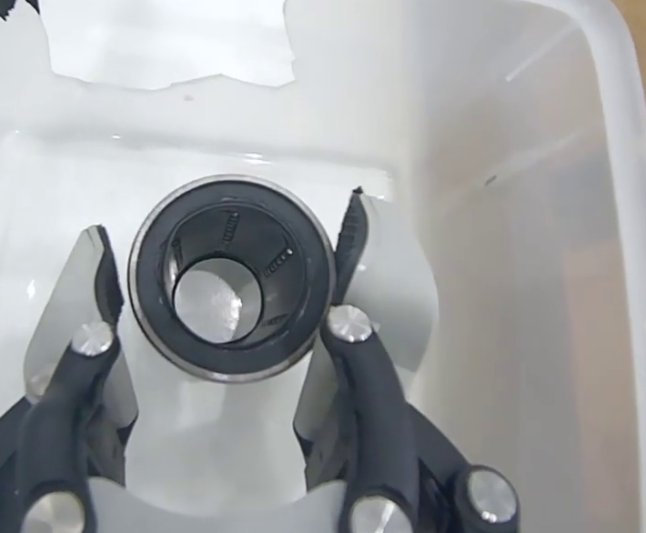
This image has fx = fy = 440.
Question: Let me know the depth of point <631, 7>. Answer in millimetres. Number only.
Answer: 255

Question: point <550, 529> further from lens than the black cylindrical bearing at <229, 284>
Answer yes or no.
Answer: No

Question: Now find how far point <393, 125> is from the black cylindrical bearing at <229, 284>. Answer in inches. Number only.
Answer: 3.5

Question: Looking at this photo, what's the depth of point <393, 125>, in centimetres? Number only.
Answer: 16.8

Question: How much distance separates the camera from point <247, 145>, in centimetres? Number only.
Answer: 17.8

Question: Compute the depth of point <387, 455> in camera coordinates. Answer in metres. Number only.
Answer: 0.072

